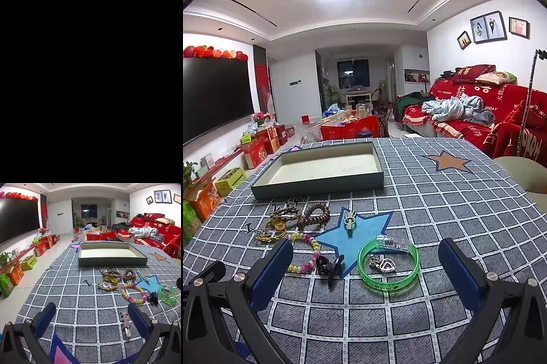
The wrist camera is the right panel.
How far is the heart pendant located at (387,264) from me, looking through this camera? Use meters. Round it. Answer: 0.19 meters
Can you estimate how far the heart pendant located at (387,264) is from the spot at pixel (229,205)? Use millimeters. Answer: 392 millimeters
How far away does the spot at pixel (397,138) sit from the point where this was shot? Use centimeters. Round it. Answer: 63 centimeters
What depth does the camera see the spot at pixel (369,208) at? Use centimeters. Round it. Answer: 29 centimeters
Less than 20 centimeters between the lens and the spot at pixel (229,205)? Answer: no
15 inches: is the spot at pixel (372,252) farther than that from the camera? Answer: no
